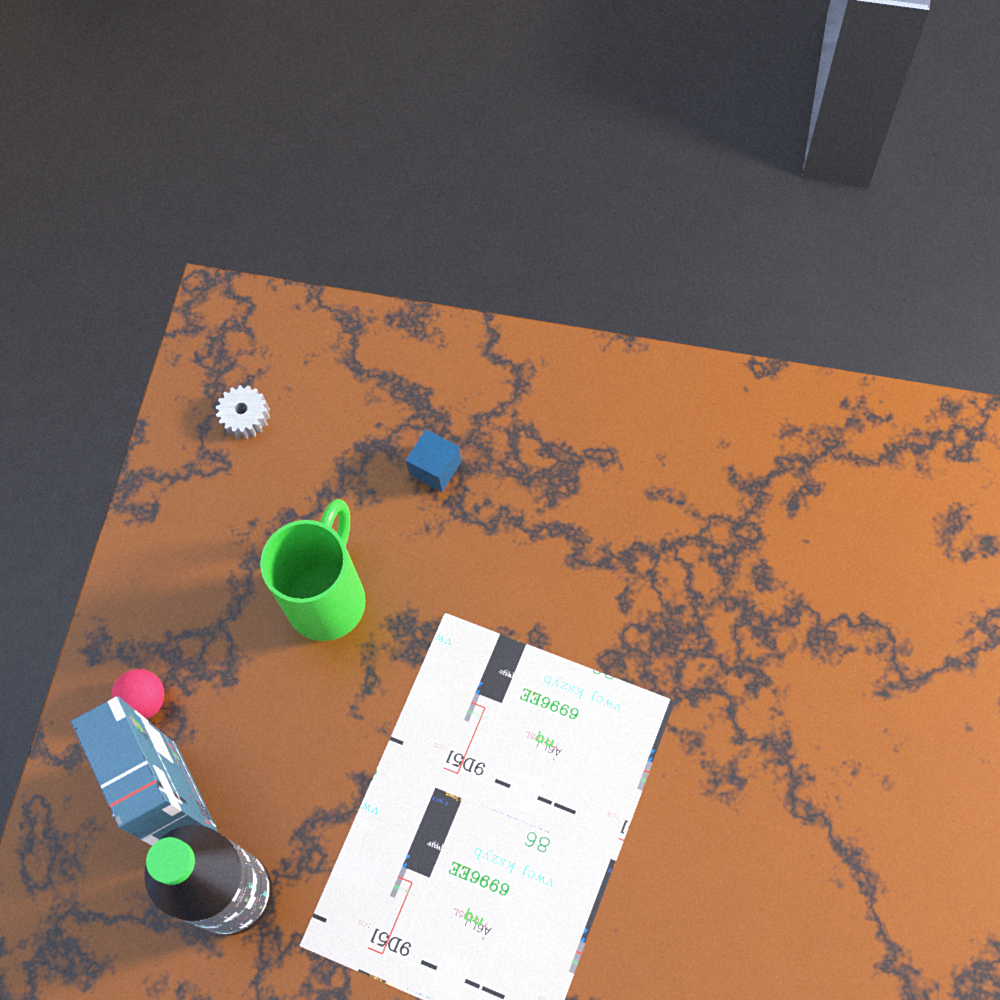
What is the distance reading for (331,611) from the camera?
1.190 meters

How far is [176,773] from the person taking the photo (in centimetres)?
114.6

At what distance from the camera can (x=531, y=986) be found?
1.145 metres

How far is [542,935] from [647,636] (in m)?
0.261

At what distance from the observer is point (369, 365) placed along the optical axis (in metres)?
1.349

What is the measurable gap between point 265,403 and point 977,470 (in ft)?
2.087

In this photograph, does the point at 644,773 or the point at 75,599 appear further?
the point at 75,599

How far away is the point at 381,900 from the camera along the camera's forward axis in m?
1.174

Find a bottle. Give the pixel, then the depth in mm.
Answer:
(207,880), 1024 mm

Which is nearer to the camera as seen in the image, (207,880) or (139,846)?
(207,880)

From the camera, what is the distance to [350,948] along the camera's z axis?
1.161 metres

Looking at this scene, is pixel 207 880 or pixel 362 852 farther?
pixel 362 852

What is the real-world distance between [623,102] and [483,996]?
1.736 meters

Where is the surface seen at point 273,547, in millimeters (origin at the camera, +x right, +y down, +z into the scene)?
(-183, 38, 1181)

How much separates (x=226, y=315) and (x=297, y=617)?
13.23 inches

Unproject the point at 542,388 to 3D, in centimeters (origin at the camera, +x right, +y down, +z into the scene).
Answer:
(3.9, -10.2, 133.2)

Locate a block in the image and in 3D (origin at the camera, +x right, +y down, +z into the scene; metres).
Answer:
[433, 460], at (-0.058, -0.034, 1.274)

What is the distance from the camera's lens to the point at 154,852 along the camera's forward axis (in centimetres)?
99.6

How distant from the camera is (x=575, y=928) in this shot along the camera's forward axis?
1159 millimetres
